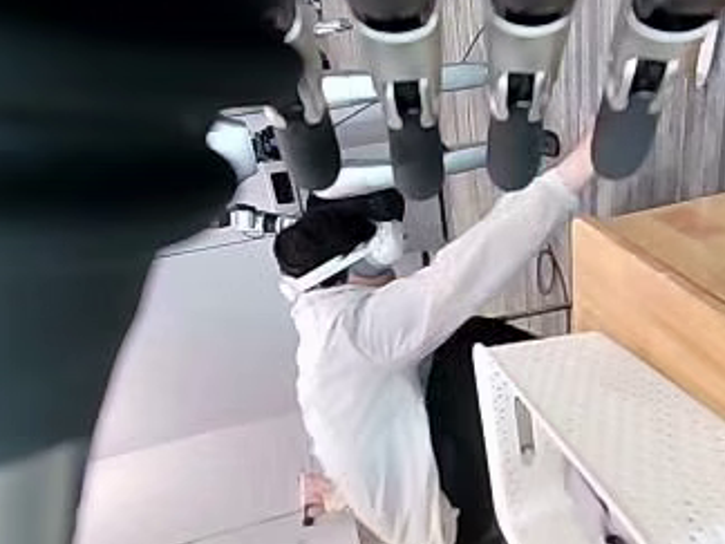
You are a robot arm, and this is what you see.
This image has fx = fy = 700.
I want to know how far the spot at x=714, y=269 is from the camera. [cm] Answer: ~55.3 cm
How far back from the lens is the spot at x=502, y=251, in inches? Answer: ~40.6 in
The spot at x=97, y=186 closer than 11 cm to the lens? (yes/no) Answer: yes
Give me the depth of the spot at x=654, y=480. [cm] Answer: ~45.9 cm
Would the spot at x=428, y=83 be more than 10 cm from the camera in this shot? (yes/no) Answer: yes
